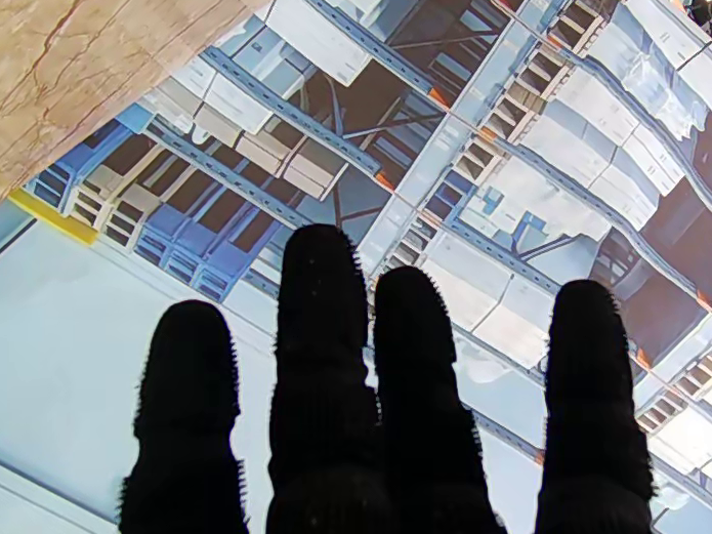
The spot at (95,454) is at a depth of 42.9 cm.
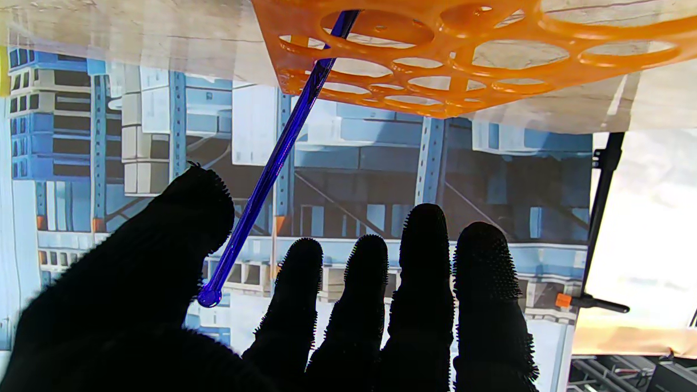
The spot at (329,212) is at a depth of 47.5 cm.
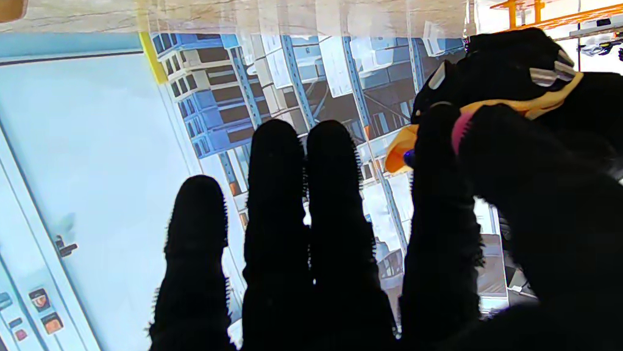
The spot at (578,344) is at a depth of 4.2 cm.
